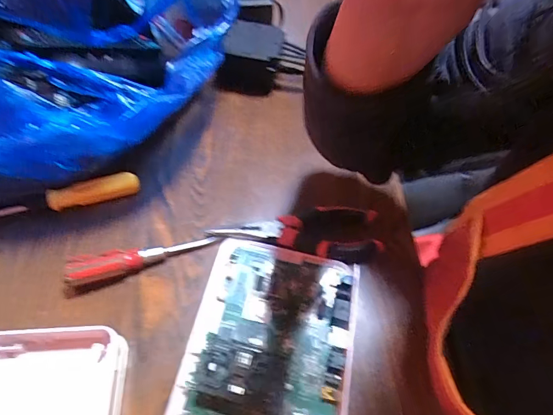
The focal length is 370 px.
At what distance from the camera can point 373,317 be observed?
322mm

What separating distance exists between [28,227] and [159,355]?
178mm

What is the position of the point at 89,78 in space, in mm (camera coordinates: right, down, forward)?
(-164, -112, 308)

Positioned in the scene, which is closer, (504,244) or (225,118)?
(504,244)

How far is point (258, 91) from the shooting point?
0.475 meters

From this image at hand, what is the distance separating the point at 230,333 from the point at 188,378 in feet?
0.145

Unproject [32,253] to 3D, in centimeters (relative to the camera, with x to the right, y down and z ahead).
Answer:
(-22.4, 4.2, 32.5)

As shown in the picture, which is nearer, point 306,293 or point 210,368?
point 210,368

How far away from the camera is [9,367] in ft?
0.898

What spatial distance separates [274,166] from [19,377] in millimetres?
289

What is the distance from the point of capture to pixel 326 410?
0.270 m

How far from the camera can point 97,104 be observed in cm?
31.4

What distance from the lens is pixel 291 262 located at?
1.089ft

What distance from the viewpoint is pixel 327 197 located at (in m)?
0.368

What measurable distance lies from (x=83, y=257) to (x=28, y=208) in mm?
93

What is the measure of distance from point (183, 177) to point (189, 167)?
0.56 inches

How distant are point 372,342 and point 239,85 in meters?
0.327

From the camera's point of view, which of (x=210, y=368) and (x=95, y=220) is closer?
(x=210, y=368)

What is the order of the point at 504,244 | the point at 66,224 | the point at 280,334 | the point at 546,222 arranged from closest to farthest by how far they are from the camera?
the point at 546,222 → the point at 504,244 → the point at 280,334 → the point at 66,224

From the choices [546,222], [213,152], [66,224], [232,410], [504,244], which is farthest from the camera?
[213,152]

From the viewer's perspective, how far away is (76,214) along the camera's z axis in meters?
0.349

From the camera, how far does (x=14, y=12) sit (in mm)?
292

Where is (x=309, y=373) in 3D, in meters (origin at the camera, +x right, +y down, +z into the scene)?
(0.023, 0.124, 0.284)
